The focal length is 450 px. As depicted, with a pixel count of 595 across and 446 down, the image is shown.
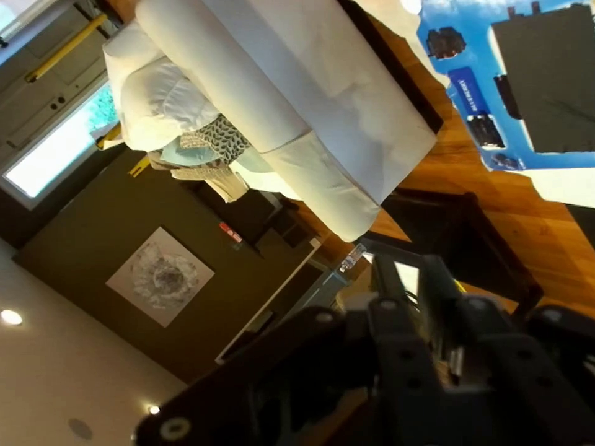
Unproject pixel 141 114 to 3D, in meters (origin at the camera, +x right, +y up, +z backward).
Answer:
(-0.550, 0.384, -1.649)

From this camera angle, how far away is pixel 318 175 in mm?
1595

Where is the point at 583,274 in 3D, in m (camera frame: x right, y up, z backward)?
(1.227, -0.220, -1.875)

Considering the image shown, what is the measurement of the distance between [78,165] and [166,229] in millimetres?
1163

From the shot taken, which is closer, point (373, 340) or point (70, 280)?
point (373, 340)

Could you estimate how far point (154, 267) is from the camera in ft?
17.05

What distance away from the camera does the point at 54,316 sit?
172.66 inches

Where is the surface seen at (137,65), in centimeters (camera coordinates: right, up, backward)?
(-51.7, 51.4, -152.3)

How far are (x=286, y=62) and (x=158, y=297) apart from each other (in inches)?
165.52

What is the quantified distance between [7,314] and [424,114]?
142.33 inches

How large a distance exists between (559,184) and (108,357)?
4740mm

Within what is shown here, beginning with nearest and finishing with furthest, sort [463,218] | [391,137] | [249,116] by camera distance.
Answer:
[249,116]
[391,137]
[463,218]

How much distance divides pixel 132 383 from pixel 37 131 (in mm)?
2810

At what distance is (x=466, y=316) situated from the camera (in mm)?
117

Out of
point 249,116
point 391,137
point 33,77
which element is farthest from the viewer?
point 33,77

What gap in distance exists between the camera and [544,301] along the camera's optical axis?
7.801 ft

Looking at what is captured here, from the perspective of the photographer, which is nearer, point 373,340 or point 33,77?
point 373,340

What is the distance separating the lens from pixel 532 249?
6.749ft

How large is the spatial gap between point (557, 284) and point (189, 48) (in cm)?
195.5

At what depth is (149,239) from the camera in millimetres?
5145

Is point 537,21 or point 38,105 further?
point 38,105

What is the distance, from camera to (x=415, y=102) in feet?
6.30

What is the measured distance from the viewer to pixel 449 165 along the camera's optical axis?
207.6cm
